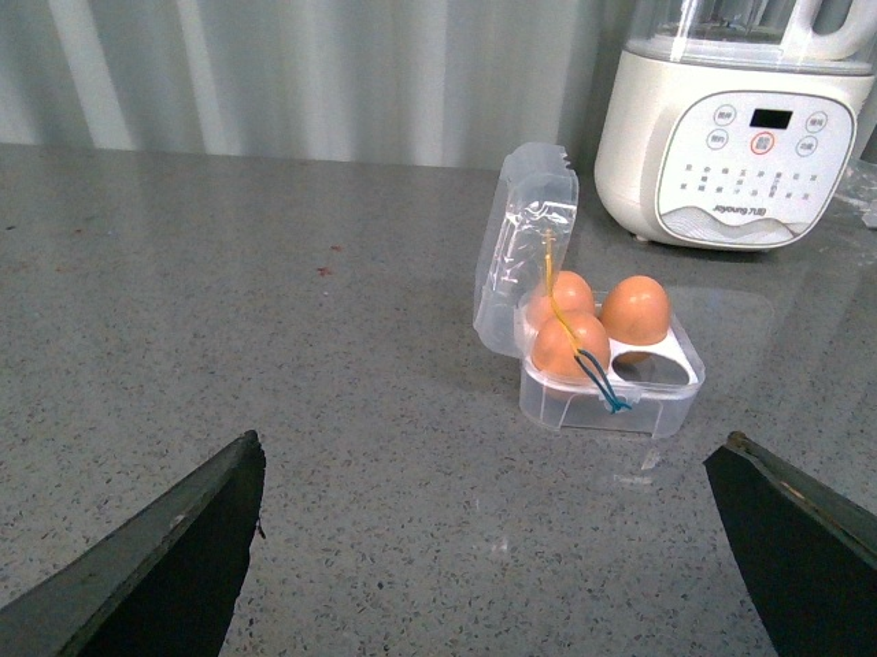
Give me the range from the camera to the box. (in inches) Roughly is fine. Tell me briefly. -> 10 in or so.
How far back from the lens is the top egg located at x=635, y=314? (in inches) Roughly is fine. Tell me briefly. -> Close to 13 in.
